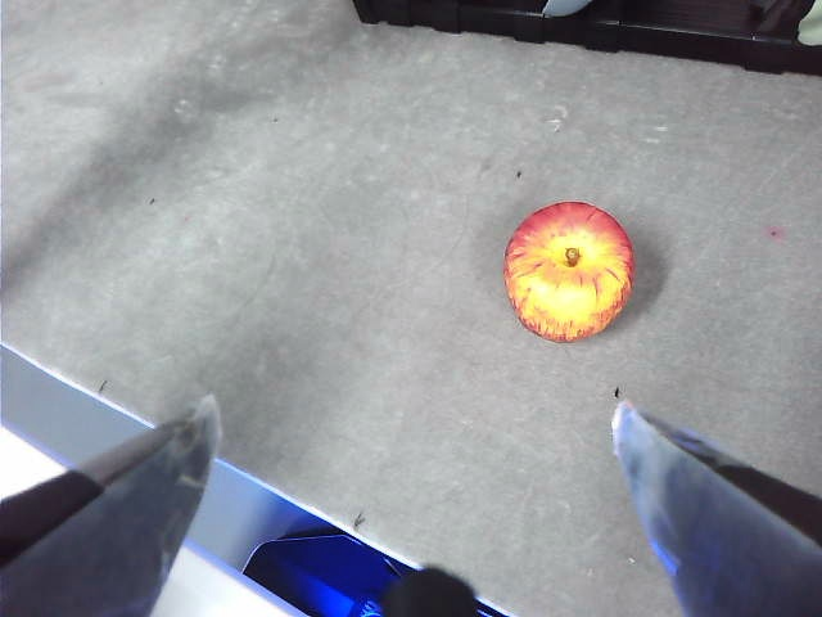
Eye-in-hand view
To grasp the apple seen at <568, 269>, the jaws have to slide right.
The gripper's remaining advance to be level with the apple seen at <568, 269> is 16.9 centimeters.
